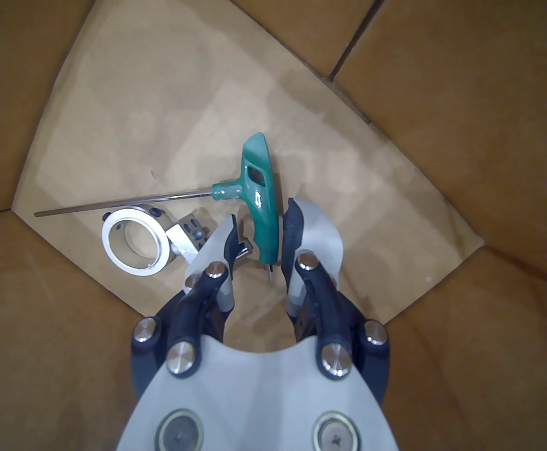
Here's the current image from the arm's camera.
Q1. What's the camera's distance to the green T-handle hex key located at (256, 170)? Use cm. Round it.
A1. 12 cm

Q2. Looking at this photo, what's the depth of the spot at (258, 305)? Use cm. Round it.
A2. 15 cm

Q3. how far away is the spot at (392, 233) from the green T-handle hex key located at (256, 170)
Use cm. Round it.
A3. 10 cm

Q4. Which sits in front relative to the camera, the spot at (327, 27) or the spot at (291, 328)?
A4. the spot at (327, 27)

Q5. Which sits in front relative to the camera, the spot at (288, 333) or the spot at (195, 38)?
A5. the spot at (195, 38)

